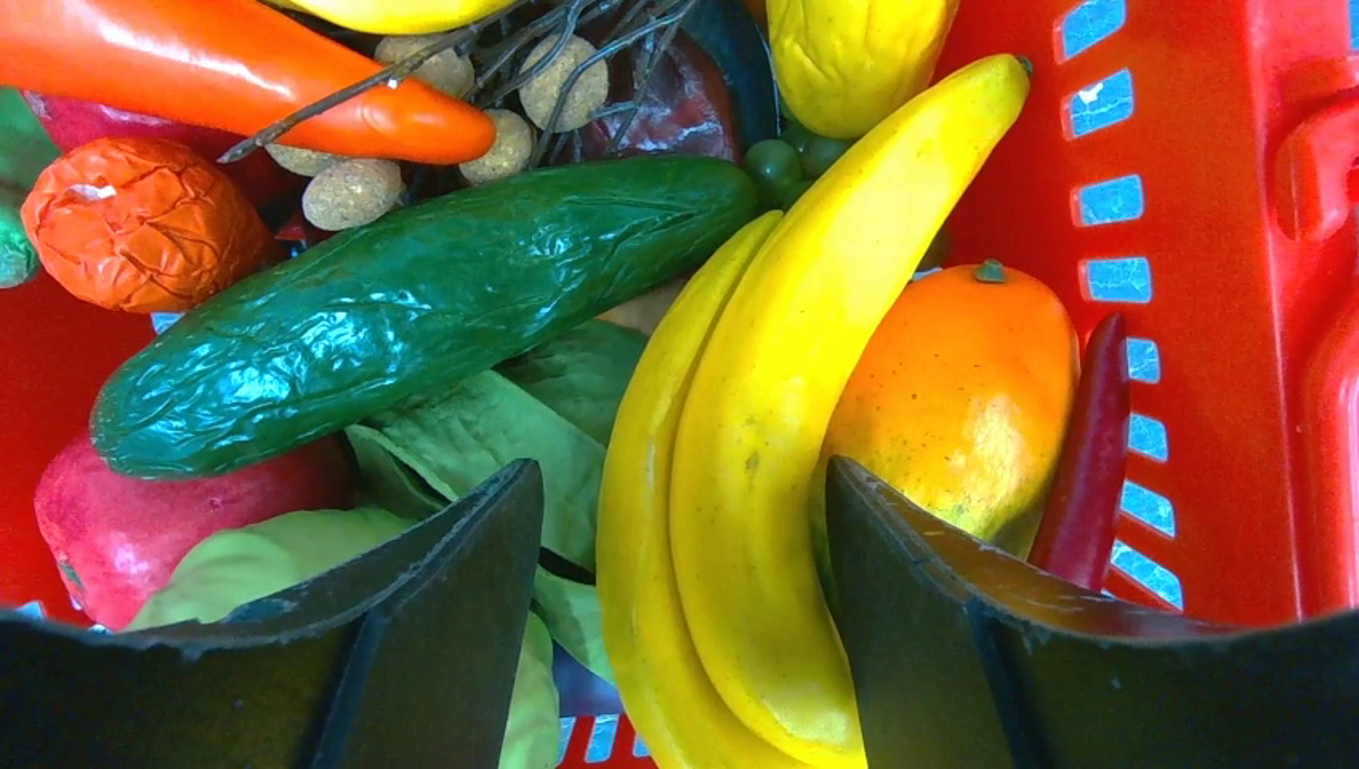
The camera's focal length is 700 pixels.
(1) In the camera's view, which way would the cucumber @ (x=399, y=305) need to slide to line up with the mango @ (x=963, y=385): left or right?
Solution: right
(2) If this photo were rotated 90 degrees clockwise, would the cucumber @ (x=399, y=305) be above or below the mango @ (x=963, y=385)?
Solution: above
